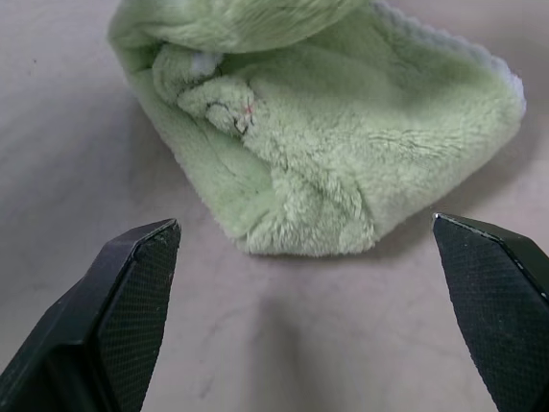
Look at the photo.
**When you look at this picture and think about how far things are from the camera, which would you say is nearer, the point at (x=143, y=97) or the point at (x=268, y=116)?**
The point at (x=268, y=116)

**Does the point at (x=27, y=196) sit beyond the 0.3 m mark from the camera? Answer yes or no.**
No

**Is the separation between the point at (x=133, y=120) and the camera under 0.08 m? Answer yes or no.**
No

**What's the depth to the point at (x=422, y=186)?**
0.130 m

